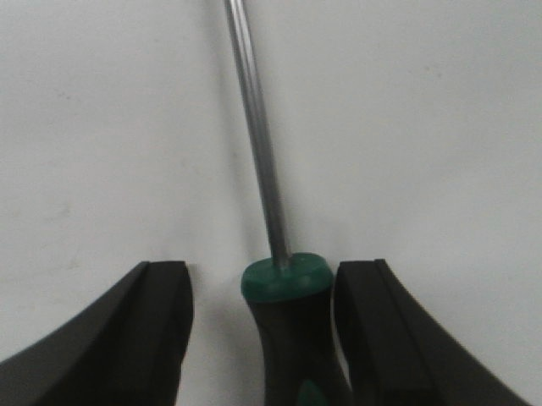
[request] depth of pixel (17, 342)
Reply in plain English.
[reply] Looking through the camera, pixel (17, 342) is about 5.0 in away.
[request] How far off is pixel (106, 288) from whoever took this picture? Reply in plain English.
[reply] Seen from the camera, pixel (106, 288) lies at a depth of 5.0 in.
[request] Quick one: depth of pixel (41, 134)? Reply in plain English.
[reply] Seen from the camera, pixel (41, 134) lies at a depth of 4.8 in.
[request] How far away does pixel (454, 31) sit from the point where this was shot? Reply in plain English.
[reply] From the viewpoint of this photo, pixel (454, 31) is 5.0 in away.
[request] How far is pixel (369, 201) away from pixel (17, 342)? Reply in plain English.
[reply] The direct distance between pixel (369, 201) and pixel (17, 342) works out to 4.6 in.
[request] From this vantage point, how far off is pixel (246, 364)? Reply in plain English.
[reply] Pixel (246, 364) has a depth from the camera of 5.3 in.
[request] Pixel (488, 36) — depth? Reply in plain English.
[reply] Measured from the camera, pixel (488, 36) is 5.1 in away.
